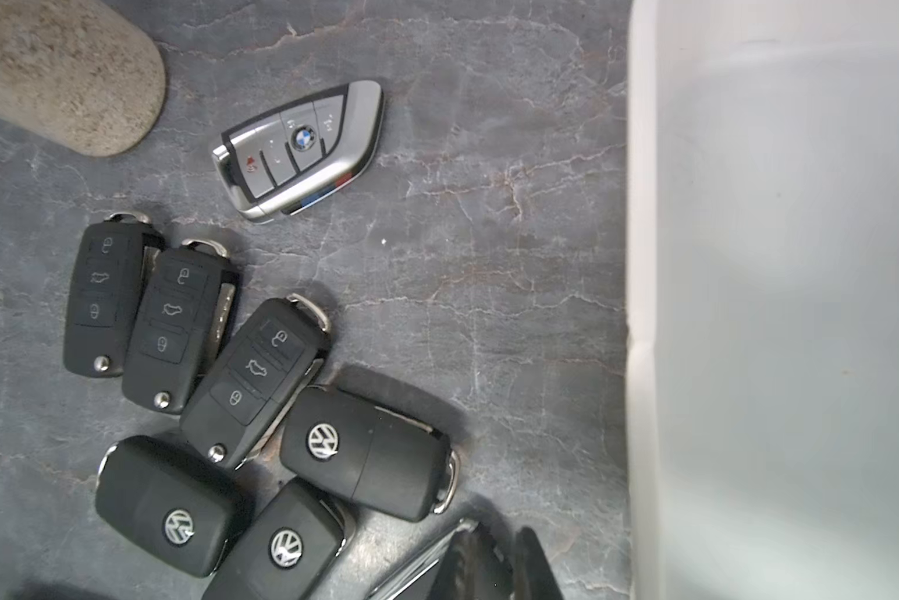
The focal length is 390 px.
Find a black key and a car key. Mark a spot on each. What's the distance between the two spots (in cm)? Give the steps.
Black key: pixel (372, 455), depth ≈ 14.4 cm
Car key: pixel (119, 247), depth ≈ 16.7 cm
Offset in the image plane ≈ 13.8 cm
Depth offset = 16.7 − 14.4 = 2.3 cm
Total distance = √(offset in the image plane² + depth offset²) = √(13.8² + 2.3²) = 14.0 cm
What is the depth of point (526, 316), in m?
0.155
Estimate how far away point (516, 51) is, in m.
0.166
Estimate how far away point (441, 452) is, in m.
0.144
